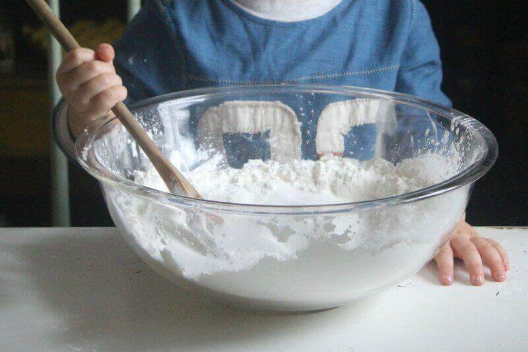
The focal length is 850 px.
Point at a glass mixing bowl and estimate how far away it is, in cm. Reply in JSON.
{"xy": [294, 230], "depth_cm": 54.5}
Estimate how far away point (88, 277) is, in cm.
66.7
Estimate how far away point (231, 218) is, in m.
0.546
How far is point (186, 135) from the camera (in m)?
0.782
